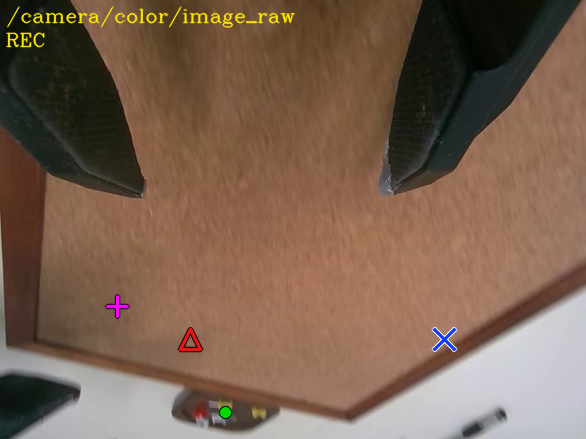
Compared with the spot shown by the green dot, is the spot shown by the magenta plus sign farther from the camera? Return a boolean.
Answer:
false
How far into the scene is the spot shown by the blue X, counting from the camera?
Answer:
Maybe 25.6cm.
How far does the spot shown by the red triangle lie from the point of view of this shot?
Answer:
Estimated at 25.8cm.
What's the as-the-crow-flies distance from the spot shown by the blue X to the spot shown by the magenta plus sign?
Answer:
Around 22.5cm.
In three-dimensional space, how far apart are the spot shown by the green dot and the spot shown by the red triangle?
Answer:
About 13.4cm apart.
